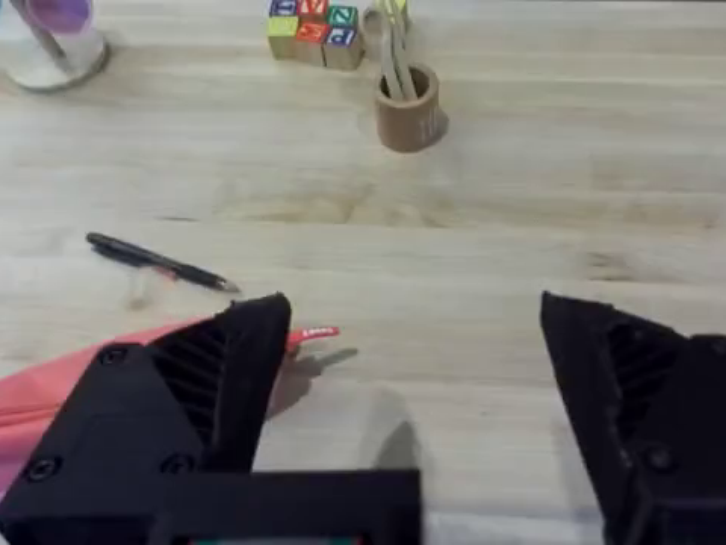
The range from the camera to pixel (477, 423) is 0.390 meters.
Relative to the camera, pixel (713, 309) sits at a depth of 0.408 meters.
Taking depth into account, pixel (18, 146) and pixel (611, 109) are 0.576 meters apart.
